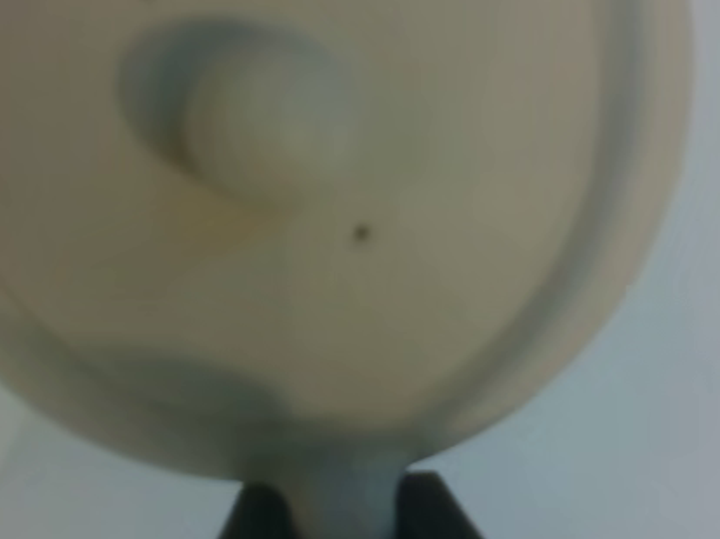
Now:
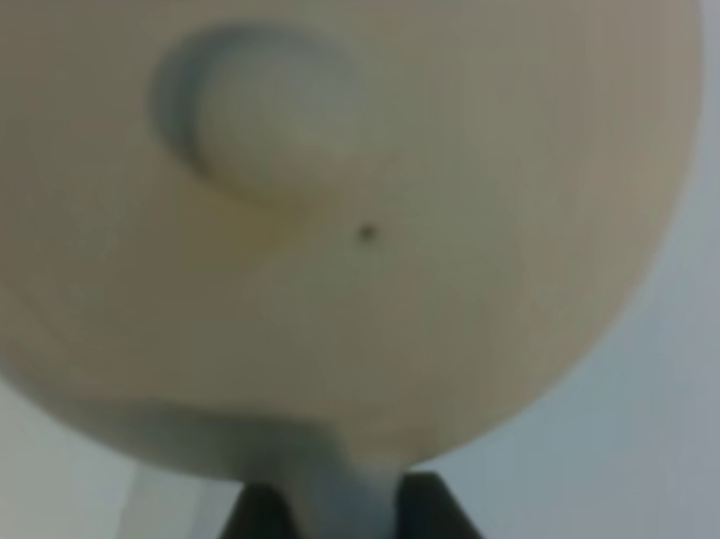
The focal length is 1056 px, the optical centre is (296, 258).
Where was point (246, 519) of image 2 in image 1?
on the gripper
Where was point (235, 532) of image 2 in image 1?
on the gripper
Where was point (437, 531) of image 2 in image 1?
on the gripper
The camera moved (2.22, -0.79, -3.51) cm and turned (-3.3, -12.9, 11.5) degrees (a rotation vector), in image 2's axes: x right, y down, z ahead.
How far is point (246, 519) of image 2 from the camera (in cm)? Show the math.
Match in image 1: it moves with the camera, so can't triangulate
Estimated depth ≈ 10.5 cm
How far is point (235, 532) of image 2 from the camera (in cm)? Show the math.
Match in image 1: it moves with the camera, so can't triangulate
Estimated depth ≈ 10.2 cm
